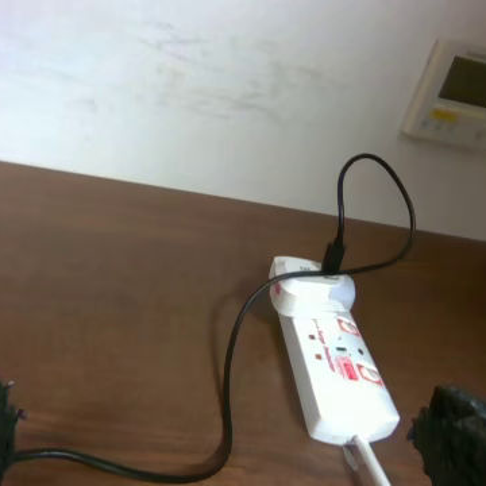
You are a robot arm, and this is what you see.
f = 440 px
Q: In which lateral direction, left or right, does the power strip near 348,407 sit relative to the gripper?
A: Right.
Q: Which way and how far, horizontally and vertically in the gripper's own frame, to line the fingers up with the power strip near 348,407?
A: 3.5 in right, 6.2 in down.
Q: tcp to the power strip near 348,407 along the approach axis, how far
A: Around 6.1 in.
